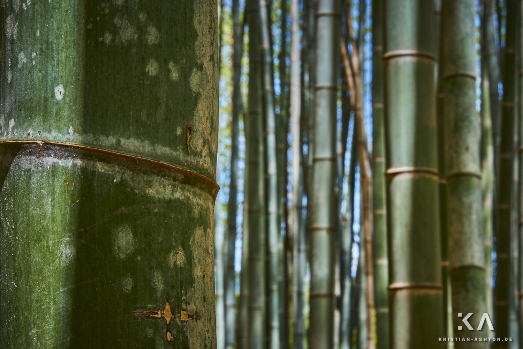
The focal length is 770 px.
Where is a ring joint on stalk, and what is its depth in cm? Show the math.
Pixel: (408, 54)
Opposite edges: (383, 54), (433, 55)
Size in the image = sqrt((433 - 383)^2 + (55 - 54)^2) = 50 px
True size: about 11.8 cm
Distance from the camera = focal length * true size / size in the image = 770 * 11.8 / 50 = 181.7 cm
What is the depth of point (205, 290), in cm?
103.0
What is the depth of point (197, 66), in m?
1.034
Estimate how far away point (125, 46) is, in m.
1.000
